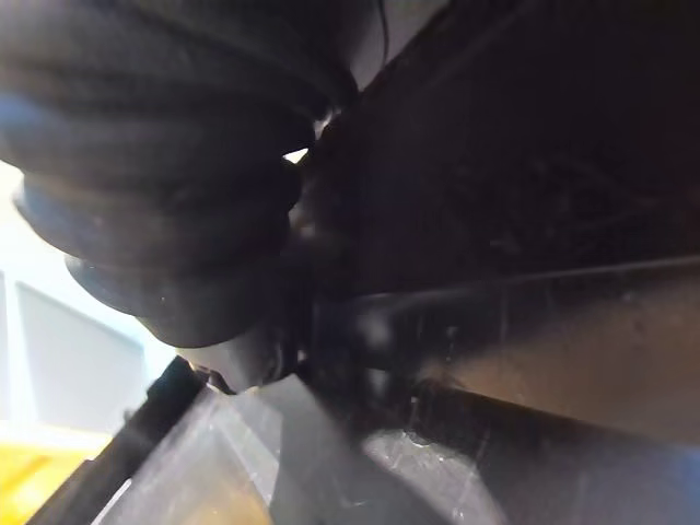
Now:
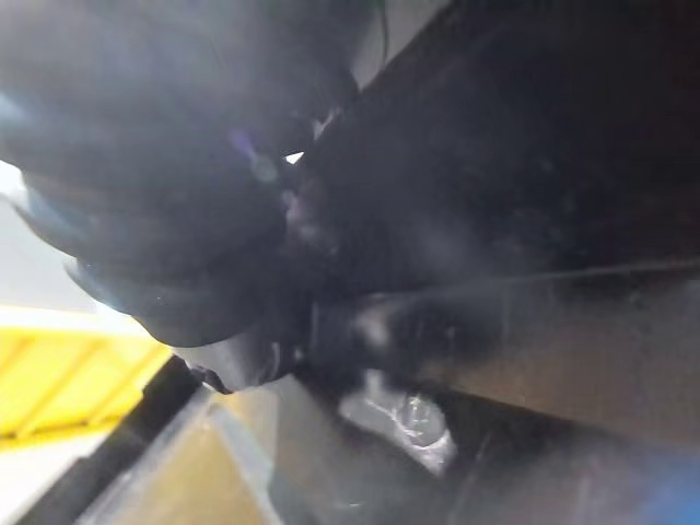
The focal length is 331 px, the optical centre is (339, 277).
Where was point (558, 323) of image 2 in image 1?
on the gripper
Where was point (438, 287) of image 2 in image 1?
moved
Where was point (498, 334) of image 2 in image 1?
on the gripper
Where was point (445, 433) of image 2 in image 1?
moved
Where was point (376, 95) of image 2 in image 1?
moved
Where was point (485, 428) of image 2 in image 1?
on the gripper
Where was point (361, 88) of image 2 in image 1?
moved
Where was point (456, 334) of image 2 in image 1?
on the gripper
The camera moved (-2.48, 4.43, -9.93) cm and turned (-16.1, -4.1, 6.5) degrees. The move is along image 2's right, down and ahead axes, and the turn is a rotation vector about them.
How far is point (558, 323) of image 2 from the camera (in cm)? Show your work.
In image 1: it moves with the camera, so can't triangulate
Depth ≈ 5.5 cm
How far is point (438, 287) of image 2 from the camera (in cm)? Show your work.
In image 1: it moved, so can't triangulate
Depth ≈ 7.2 cm
